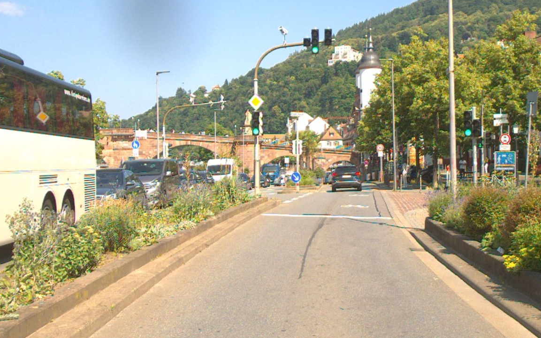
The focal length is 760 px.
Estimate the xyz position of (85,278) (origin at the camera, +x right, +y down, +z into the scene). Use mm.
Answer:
(-2117, 1199, 8746)

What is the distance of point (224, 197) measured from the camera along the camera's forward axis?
67.4 ft

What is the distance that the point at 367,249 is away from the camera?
13.5 metres

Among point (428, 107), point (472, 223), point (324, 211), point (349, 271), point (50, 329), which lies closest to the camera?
point (50, 329)

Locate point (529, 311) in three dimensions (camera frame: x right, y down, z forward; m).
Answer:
(2.57, 1.35, 7.48)

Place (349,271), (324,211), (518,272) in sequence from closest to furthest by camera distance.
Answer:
(518,272)
(349,271)
(324,211)

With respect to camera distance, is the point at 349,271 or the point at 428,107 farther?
the point at 428,107

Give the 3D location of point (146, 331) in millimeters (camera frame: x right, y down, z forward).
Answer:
(-1120, 1405, 6901)

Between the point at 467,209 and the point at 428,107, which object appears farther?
the point at 428,107

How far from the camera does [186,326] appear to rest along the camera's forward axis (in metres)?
7.09

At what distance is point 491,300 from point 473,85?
3566 cm

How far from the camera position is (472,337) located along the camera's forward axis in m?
6.69

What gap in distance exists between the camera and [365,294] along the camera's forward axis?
28.9ft

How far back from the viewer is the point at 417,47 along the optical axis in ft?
165

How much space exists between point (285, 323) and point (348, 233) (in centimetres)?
921

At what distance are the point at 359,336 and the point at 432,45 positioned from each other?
127 feet

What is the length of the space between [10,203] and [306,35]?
630 inches

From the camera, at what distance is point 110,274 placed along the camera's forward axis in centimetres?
840

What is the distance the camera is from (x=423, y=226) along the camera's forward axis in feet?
58.1

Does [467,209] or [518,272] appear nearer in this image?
[518,272]

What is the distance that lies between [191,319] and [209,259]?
447cm

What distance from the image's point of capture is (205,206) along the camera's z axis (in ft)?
56.4

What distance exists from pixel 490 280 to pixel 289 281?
8.28ft
